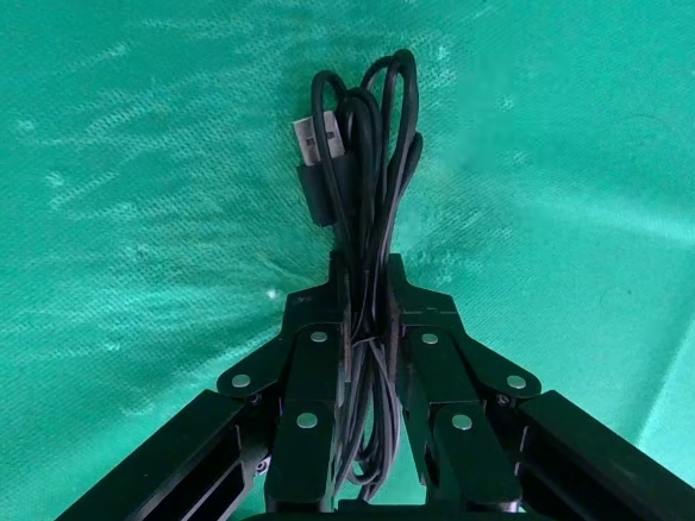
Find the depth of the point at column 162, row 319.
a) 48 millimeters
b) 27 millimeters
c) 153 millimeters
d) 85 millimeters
c)
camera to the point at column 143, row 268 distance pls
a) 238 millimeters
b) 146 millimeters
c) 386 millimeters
b)
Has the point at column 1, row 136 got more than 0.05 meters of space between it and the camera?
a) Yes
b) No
a)
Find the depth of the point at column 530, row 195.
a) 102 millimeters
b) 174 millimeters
b)
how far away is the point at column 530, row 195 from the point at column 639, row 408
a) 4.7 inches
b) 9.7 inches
a)
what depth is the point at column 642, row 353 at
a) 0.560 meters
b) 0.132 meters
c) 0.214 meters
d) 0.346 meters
c)
